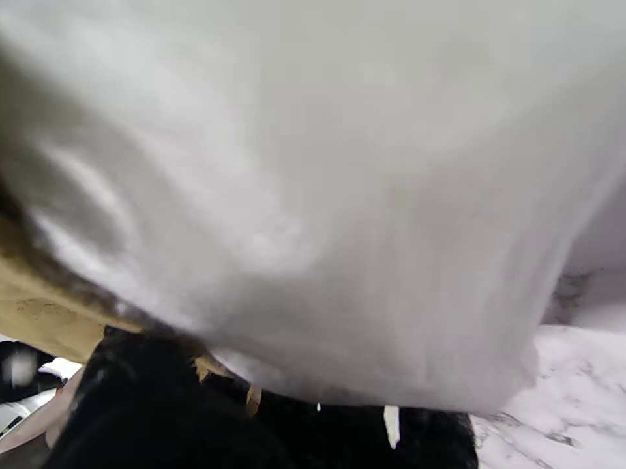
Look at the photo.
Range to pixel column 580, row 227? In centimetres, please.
10.8 centimetres

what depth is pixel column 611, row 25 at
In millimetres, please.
71 millimetres

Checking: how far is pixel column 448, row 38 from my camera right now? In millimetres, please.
73 millimetres

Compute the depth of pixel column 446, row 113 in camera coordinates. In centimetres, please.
7.8 centimetres

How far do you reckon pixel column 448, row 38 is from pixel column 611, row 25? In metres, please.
0.027 metres

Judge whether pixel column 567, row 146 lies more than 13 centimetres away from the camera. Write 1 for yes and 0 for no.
0

